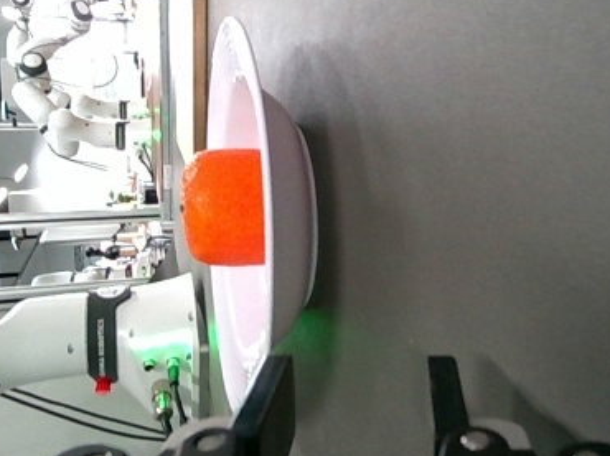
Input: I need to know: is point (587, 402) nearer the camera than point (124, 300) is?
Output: Yes
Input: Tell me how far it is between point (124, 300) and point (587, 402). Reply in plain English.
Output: It's about 847 mm.
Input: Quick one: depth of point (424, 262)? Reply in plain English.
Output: It's 199 mm away.
